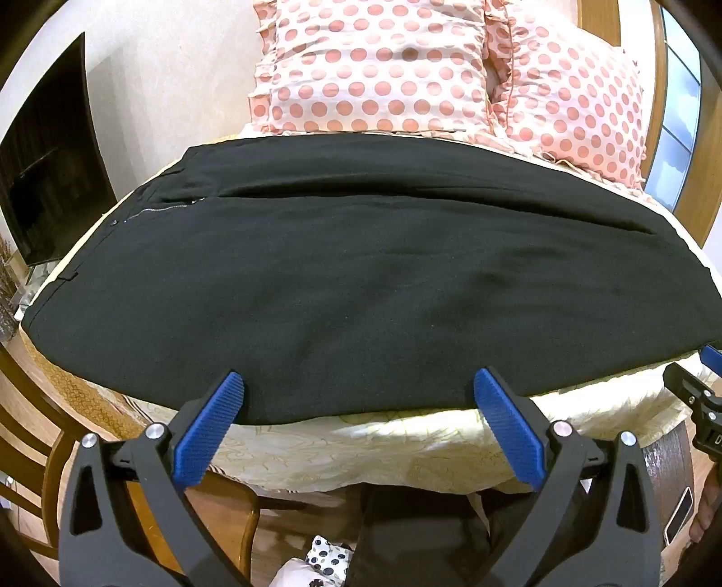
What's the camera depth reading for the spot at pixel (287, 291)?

about 5.7 inches

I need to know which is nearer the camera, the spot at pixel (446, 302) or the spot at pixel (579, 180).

the spot at pixel (446, 302)

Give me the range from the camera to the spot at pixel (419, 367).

about 4.5 inches

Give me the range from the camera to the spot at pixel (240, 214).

about 8.1 inches

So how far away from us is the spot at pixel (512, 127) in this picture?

about 16.1 inches

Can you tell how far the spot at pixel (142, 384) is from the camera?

about 3.9 inches

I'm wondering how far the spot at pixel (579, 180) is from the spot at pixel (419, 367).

about 13.8 inches

